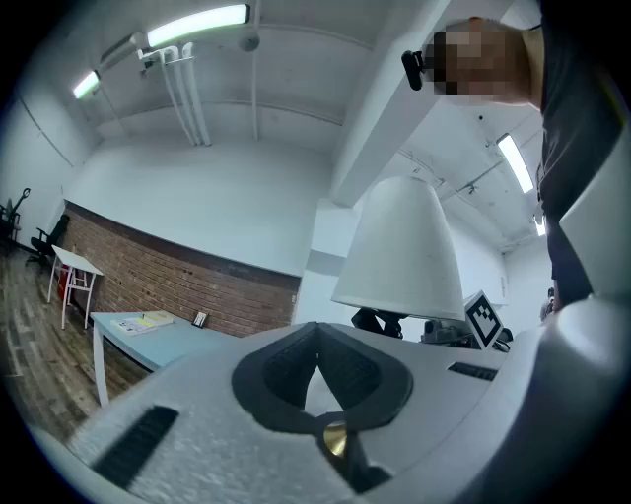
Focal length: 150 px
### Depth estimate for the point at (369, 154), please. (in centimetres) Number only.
86.9

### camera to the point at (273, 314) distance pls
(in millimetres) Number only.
1293

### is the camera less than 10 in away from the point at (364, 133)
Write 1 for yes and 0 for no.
0

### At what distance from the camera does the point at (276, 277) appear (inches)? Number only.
55.3

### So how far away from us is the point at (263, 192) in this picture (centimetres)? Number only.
149.9

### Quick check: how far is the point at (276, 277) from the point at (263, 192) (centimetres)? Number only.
90.9

